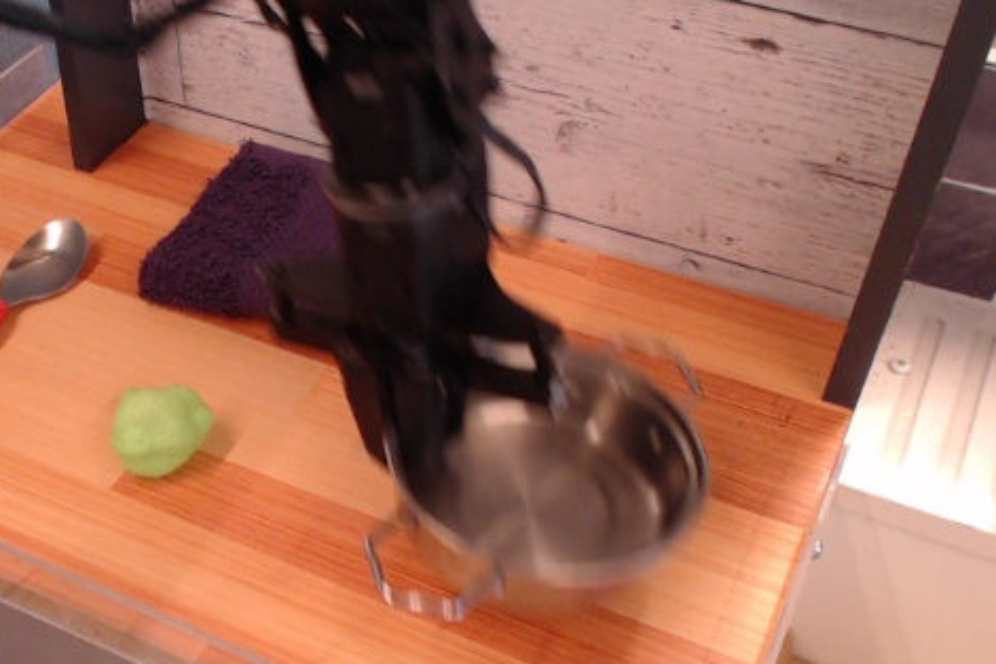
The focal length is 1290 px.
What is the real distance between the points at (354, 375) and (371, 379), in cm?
0.6
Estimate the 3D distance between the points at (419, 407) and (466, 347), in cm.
2.4
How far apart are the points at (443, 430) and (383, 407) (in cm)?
2.4
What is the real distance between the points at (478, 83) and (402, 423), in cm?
12.8
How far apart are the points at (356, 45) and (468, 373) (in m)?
0.106
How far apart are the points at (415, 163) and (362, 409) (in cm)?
9.9
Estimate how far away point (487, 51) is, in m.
0.361
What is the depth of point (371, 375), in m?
0.408
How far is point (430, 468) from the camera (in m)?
0.424
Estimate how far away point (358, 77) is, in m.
0.339
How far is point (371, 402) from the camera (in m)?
0.416
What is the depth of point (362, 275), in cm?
38.5
